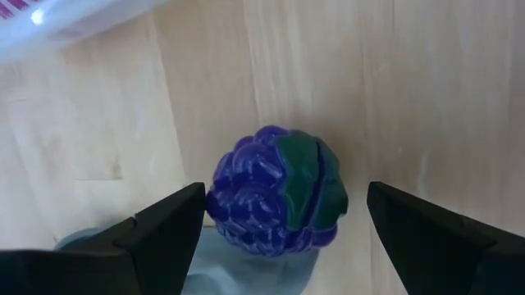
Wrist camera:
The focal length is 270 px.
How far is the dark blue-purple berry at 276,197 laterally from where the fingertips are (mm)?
Left 6 mm.
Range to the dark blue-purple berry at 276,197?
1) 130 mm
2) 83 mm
2) 83 mm
